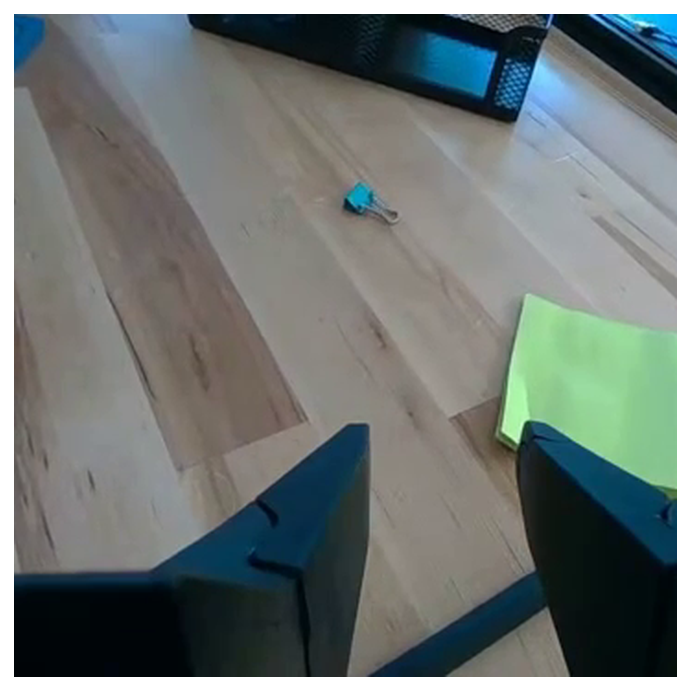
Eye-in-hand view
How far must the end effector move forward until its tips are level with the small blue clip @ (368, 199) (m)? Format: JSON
{"answer_m": 0.184}
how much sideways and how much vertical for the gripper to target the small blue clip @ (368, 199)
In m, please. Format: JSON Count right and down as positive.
{"right_m": -0.024, "down_m": -0.022}
